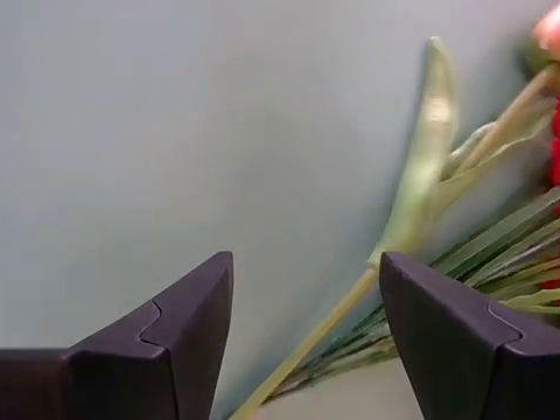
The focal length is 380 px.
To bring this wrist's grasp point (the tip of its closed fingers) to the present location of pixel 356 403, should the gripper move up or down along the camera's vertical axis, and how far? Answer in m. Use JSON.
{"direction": "down", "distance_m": 0.064}

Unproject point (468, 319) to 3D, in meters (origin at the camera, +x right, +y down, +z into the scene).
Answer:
(0.033, 0.019, 0.067)

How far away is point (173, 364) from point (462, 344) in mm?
50

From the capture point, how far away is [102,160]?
14.7 centimetres

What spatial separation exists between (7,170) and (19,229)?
0.023 meters

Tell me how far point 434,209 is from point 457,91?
58mm

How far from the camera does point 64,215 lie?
145 millimetres

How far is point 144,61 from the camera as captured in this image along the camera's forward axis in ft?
0.491

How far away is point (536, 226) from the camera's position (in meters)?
0.152

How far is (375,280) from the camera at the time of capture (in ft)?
0.516

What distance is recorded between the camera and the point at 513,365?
0.181 feet

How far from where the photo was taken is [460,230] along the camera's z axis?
0.166 metres

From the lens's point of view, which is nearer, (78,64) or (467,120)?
(78,64)

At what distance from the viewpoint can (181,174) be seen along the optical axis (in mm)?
151

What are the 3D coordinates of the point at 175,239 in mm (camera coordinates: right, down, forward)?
(-41, 12, 151)

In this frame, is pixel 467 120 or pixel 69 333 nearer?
pixel 69 333

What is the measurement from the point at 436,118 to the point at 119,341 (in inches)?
5.81

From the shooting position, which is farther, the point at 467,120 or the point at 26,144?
the point at 467,120

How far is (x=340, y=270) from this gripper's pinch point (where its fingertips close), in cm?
5.3

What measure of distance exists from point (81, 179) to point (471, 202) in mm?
163

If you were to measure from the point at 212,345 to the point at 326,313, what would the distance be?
83mm

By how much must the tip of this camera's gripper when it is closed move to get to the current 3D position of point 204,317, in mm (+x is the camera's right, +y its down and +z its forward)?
(-26, 4, -32)

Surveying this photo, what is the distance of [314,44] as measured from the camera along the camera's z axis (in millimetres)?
159

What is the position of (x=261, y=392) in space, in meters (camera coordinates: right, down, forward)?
(-0.007, 0.072, 0.150)

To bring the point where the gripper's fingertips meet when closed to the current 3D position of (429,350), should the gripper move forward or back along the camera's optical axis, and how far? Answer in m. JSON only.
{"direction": "back", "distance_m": 0.030}
